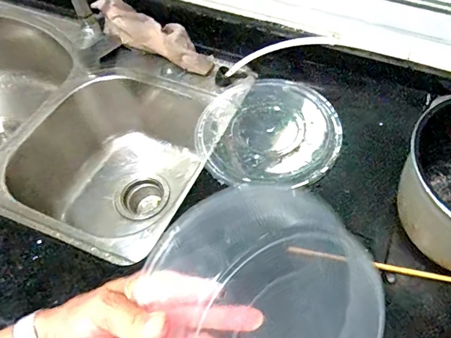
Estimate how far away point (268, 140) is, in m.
0.637
